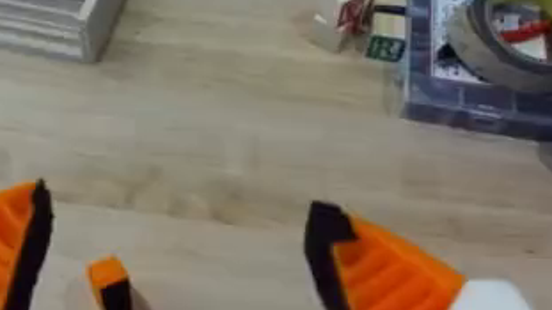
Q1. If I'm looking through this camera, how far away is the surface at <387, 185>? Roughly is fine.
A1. 54 centimetres

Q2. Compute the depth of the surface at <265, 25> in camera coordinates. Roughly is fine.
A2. 63 centimetres

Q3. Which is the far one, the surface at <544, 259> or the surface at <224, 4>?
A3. The surface at <224, 4>

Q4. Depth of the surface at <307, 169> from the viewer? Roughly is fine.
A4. 54 centimetres

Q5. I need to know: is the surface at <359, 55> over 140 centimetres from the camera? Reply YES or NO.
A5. NO

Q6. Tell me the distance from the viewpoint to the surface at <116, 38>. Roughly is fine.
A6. 60 centimetres

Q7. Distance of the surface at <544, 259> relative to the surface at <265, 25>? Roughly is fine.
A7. 31 centimetres

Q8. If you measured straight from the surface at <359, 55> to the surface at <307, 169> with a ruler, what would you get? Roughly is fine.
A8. 14 centimetres

